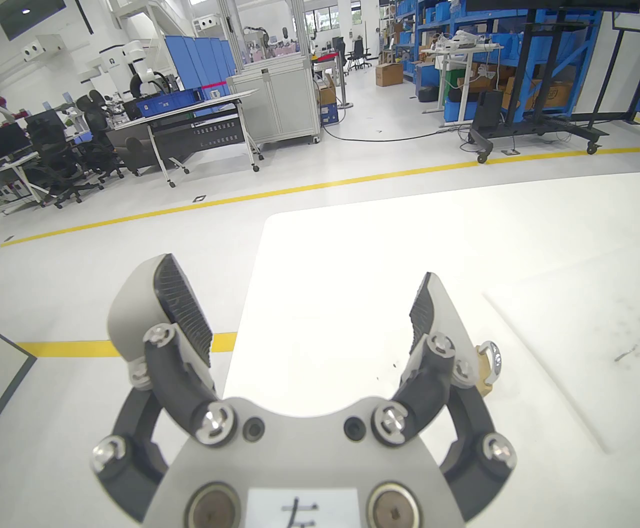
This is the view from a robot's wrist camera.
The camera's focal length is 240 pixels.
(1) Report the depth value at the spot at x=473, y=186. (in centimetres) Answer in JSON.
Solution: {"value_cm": 170.3}
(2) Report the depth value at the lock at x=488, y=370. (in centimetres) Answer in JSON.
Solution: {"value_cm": 21.4}
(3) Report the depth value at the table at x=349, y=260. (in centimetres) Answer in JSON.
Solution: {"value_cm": 40.7}
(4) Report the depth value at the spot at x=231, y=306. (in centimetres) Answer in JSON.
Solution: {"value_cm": 132.4}
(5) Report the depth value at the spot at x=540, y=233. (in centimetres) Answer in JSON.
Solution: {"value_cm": 37.4}
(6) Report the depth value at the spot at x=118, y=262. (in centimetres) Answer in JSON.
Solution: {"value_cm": 183.6}
